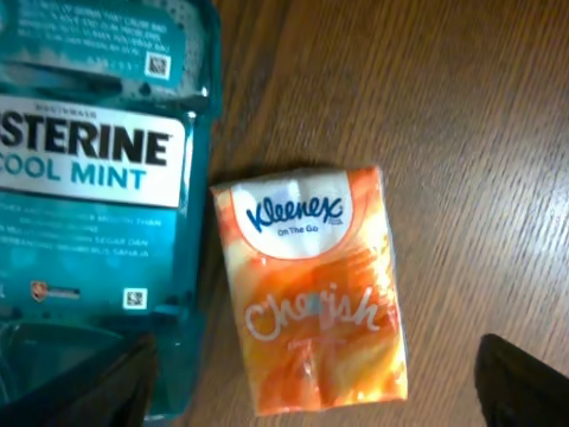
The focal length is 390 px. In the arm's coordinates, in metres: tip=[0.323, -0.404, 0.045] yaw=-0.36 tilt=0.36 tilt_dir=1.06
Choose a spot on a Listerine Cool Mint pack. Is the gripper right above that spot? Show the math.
Listerine Cool Mint pack: pixel (89, 75)
Where the gripper would land: (309, 321)
Gap right in the image: about -0.059 m
Gap up in the image: about 0.069 m
Image right, in the arm's axes = (cos(yaw), sin(yaw)) = (cos(-0.36), sin(-0.36)) = (0.936, -0.352)
Image up, in the arm's axes = (-sin(yaw), cos(yaw)) = (0.352, 0.936)
Move = gap right * image right + gap up * image up = -0.059 * (0.936, -0.352) + 0.069 * (0.352, 0.936) = (-0.031, 0.085) m
Goal = tip + move = (0.323, -0.404) + (-0.031, 0.085) = (0.292, -0.319) m
Length of the move = sqrt((-0.031)^2 + 0.085^2) = 0.090 m
Lined up (within 0.02 m)? 0.090 >= 0.02, so no
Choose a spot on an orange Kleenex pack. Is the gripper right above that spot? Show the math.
Orange Kleenex pack: pixel (306, 235)
Where the gripper would land: (309, 321)
Gap right in the image: about -0.001 m
Gap up in the image: about 0.026 m
Image right, in the arm's axes = (cos(yaw), sin(yaw)) = (cos(-0.36), sin(-0.36)) = (0.936, -0.352)
Image up, in the arm's axes = (-sin(yaw), cos(yaw)) = (0.352, 0.936)
Move = gap right * image right + gap up * image up = -0.001 * (0.936, -0.352) + 0.026 * (0.352, 0.936) = (0.008, 0.025) m
Goal = tip + move = (0.323, -0.404) + (0.008, 0.025) = (0.331, -0.379) m
Length of the move = sqrt(0.008^2 + 0.025^2) = 0.026 m
Lined up (within 0.02 m)? 0.026 >= 0.02, so no
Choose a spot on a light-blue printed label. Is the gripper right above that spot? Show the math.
Light-blue printed label: pixel (119, 39)
Where the gripper would land: (309, 321)
Gap right in the image: about -0.051 m
Gap up in the image: about 0.078 m
Image right, in the arm's axes = (cos(yaw), sin(yaw)) = (cos(-0.36), sin(-0.36)) = (0.936, -0.352)
Image up, in the arm's axes = (-sin(yaw), cos(yaw)) = (0.352, 0.936)
Move = gap right * image right + gap up * image up = -0.051 * (0.936, -0.352) + 0.078 * (0.352, 0.936) = (-0.020, 0.091) m
Goal = tip + move = (0.323, -0.404) + (-0.020, 0.091) = (0.303, -0.313) m
Length of the move = sqrt((-0.020)^2 + 0.091^2) = 0.093 m
Lined up (within 0.02 m)? 0.093 >= 0.02, so no
